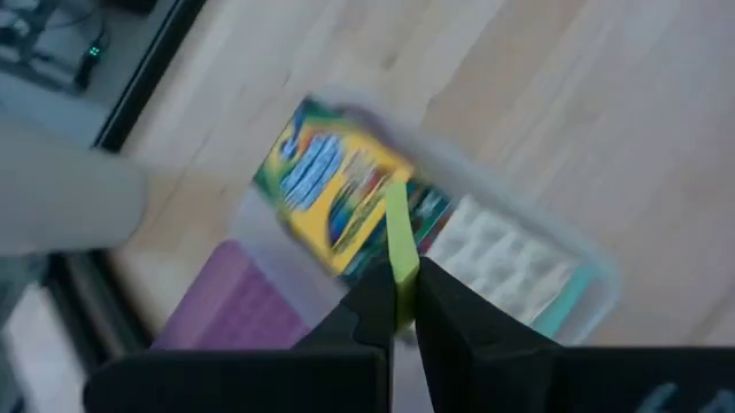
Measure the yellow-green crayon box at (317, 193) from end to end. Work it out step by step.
Real size ≈ 7.5 cm
Edge pixels: (292, 228), (364, 130)
Apparent size = √((364 - 292)² + (228 - 130)²) = 122 px
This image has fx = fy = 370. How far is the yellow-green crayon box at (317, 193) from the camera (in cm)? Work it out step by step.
Distance = focal length × real size / apparent size = 370 × 7.5 / 122 = 22.7 cm
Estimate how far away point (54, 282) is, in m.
0.386
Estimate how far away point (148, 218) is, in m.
0.370
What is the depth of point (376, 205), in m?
0.209
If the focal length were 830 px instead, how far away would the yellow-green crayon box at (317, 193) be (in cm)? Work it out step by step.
Distance = focal length × real size / apparent size = 830 × 7.5 / 122 = 51.0 cm
